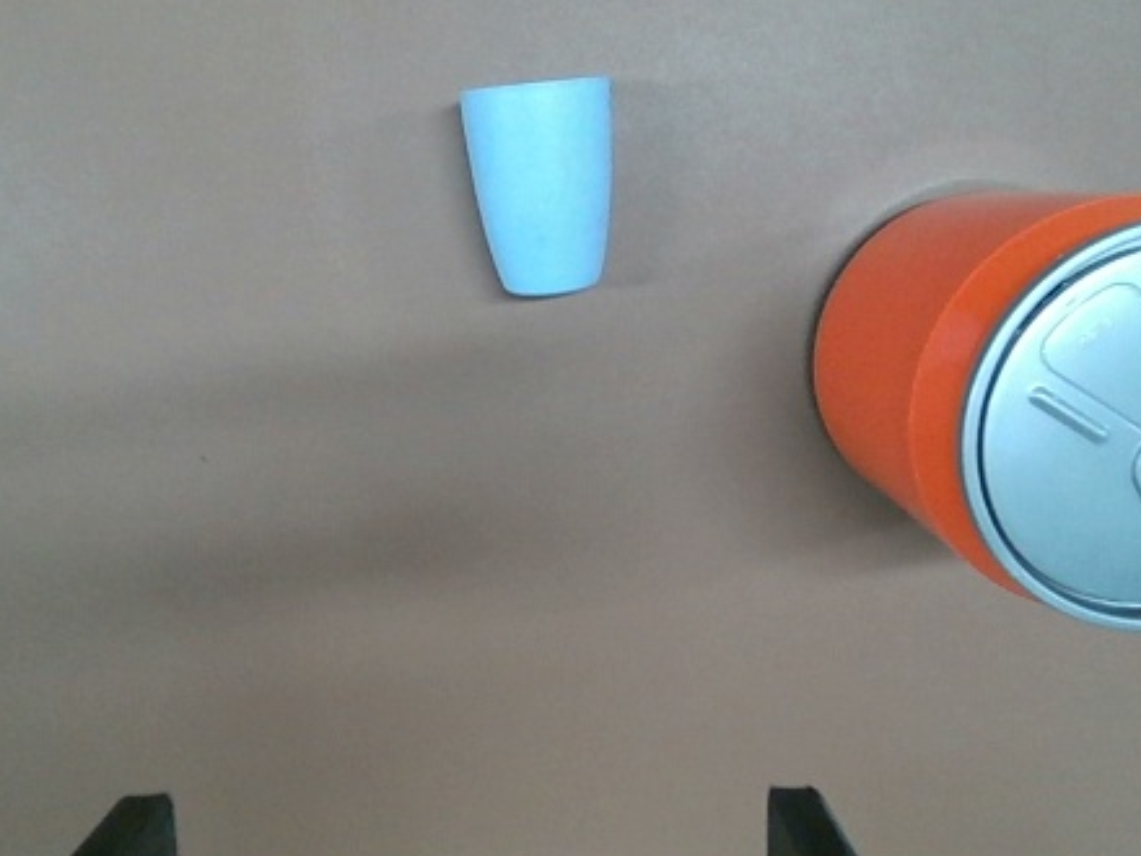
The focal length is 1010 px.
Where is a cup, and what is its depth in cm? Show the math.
Position in the image: (538, 136)
Edges: (534, 84), (554, 294)
Size in pixels = √((554 − 534)² + (294 − 84)²) = 211 px
Physical size ≈ 10.7 cm
Depth = focal length × physical size ÷ size in pixels = 1010 × 10.7 ÷ 211 = 51.2 cm
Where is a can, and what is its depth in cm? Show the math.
Position in the image: (1100, 385)
Edges: (1087, 195), (1087, 618)
Size in pixels = 618 − 195 = 423 px
Physical size ≈ 16.8 cm
Depth = focal length × physical size ÷ size in pixels = 1010 × 16.8 ÷ 423 = 40.1 cm
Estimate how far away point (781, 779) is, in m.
0.637
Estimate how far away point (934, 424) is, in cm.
40.1
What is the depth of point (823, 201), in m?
0.555
